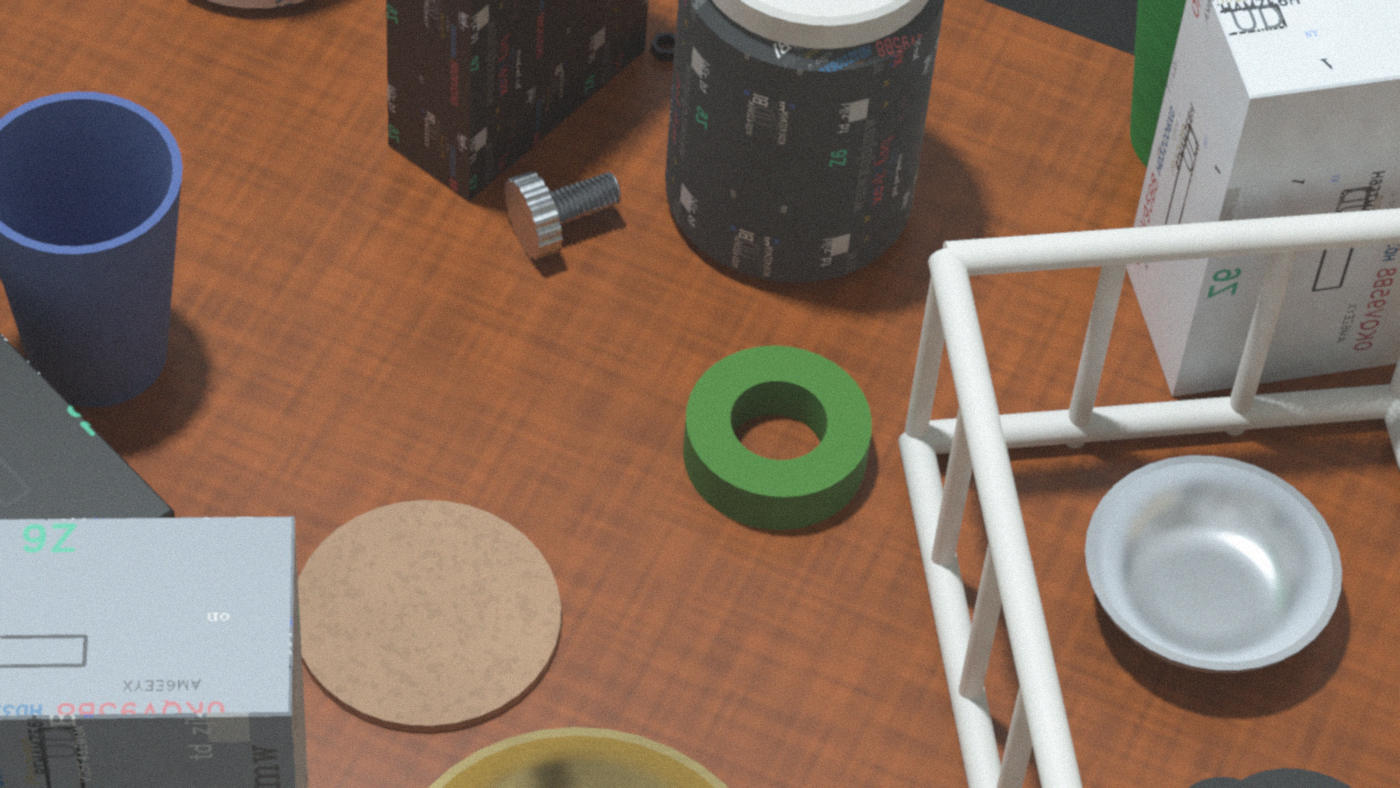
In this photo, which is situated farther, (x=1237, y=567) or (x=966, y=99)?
(x=966, y=99)

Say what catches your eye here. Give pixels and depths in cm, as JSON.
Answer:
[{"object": "bowl", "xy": [1213, 564], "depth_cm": 125.4}, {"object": "nut", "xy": [660, 41], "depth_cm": 137.7}]

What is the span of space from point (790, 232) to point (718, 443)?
0.270 ft

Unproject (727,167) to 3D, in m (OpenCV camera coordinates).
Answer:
(0.009, -0.075, 1.273)

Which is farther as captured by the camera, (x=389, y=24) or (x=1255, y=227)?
(x=389, y=24)

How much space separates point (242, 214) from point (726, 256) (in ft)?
0.549

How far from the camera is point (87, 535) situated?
3.364 ft

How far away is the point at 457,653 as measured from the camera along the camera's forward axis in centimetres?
121.8

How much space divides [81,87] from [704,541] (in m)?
0.286

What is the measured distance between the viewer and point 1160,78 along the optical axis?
1.312m

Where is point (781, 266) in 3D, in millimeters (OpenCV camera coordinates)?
(28, -43, 1304)

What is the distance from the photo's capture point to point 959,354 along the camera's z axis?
3.833ft

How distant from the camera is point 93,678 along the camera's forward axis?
39.34 inches

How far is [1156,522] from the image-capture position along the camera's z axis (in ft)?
4.127

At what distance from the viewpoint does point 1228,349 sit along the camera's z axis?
1.282m

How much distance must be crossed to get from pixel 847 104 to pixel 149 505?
0.853ft

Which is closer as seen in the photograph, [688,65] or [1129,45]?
[688,65]

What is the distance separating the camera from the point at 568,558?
49.06 inches
